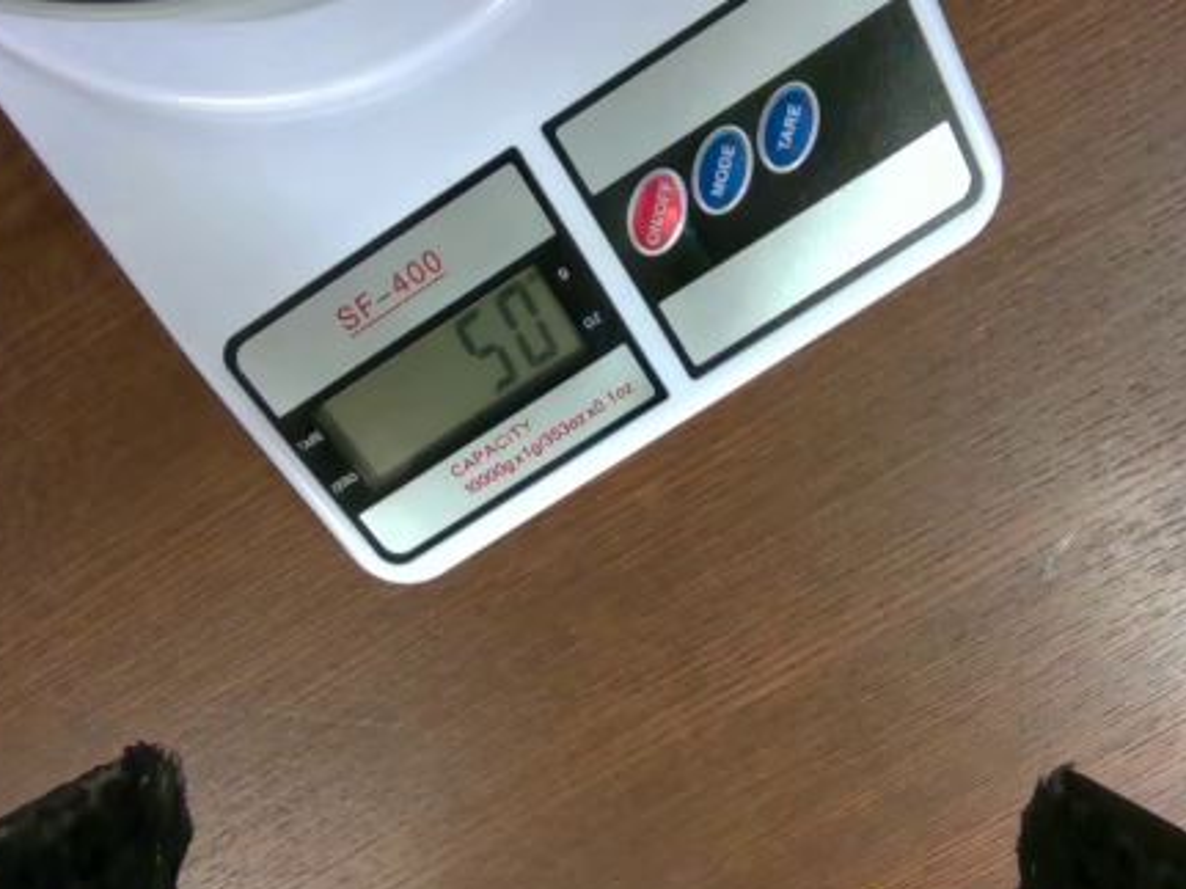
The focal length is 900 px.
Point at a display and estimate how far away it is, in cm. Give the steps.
Pixel: (504, 339)
Endpoints: (342, 448), (559, 307)
Size in the image = √((559 - 342)² + (448 - 307)²) = 259 px
Real size ≈ 5.1 cm
Distance = focal length · real size / size in the image = 900 · 5.1 / 259 = 17.7 cm
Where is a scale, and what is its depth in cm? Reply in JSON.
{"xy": [482, 221], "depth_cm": 16.6}
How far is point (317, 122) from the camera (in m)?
0.16
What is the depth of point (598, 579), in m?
0.21
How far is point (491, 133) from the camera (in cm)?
16.1
